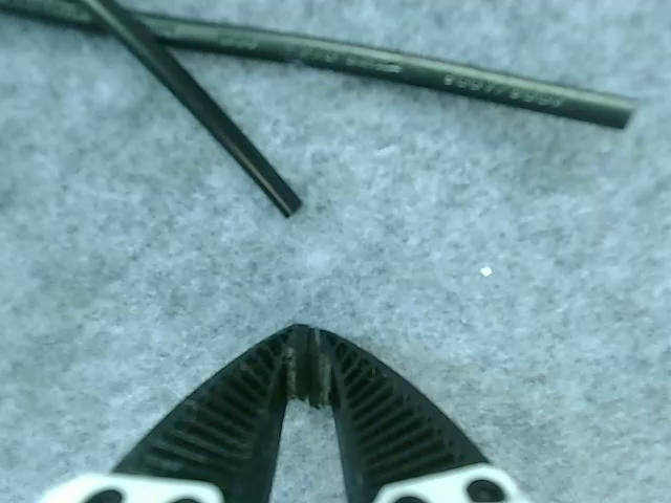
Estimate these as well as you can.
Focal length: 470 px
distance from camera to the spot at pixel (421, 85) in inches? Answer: 3.3 inches
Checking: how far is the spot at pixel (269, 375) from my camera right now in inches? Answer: 3.9 inches
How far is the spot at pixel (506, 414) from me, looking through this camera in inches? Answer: 4.8 inches
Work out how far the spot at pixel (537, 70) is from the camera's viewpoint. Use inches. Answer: 3.4 inches
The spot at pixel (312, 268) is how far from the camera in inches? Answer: 4.2 inches
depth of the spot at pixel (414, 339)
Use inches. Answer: 4.4 inches
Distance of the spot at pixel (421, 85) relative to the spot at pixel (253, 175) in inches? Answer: 1.4 inches
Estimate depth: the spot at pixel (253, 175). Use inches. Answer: 3.6 inches
